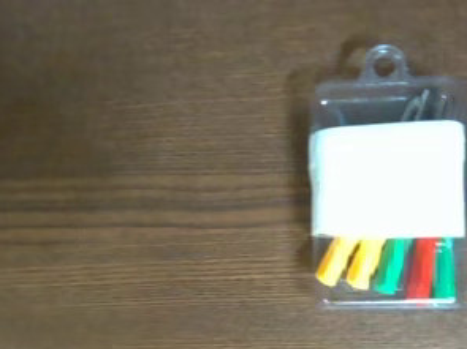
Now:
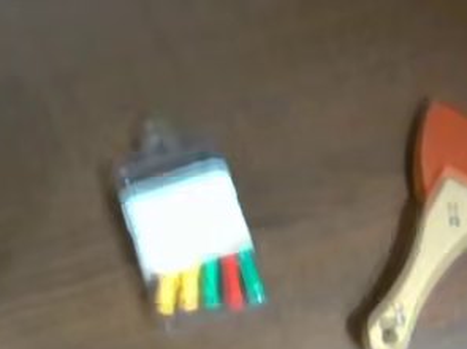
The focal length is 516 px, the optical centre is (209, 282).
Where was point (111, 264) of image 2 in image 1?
[273, 201]
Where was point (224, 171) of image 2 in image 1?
[458, 124]
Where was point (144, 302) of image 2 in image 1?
[303, 260]
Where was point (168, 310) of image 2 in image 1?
[330, 280]
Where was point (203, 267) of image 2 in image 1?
[391, 243]
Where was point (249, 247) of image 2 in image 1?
[458, 234]
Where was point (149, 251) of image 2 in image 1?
[327, 204]
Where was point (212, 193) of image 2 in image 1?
[435, 151]
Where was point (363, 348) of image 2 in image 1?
out of view
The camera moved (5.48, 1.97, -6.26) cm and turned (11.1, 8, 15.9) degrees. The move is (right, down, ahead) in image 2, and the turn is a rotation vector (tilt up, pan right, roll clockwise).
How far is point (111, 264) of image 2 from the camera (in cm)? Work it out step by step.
In image 1: (273, 201)
Lens distortion: small
With the camera's turn undone = (273, 201) rotated by (-11.1, -8, -15.9) degrees = (190, 296)
Parallax in x = 190 − 111 = 79 px
Pixels from centre = 190 − 209 = -19 px
Depth = (focal length × move right − pixels from centre × move ahead) ÷ parallax = (516 × 5.48 − (-19) × (-6.26)) ÷ 79 = (2827.68 − 118.94) ÷ 79 = 2708.74 ÷ 79 = 34.3 cm
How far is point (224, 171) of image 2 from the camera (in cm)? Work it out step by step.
In image 1: (458, 124)
Lens distortion: small
With the camera's turn undone = (458, 124) rotated by (-11.1, -8, -15.9) degrees = (332, 186)
Parallax in x = 332 − 224 = 108 px
Pixels from centre = 332 − 209 = 123 px
Depth = (focal length × move right − pixels from centre × move ahead) ÷ parallax = (516 × 5.48 − 123 × (-6.26)) ÷ 108 = (2827.68 − (-769.98)) ÷ 108 = 3597.66 ÷ 108 = 33.3 cm
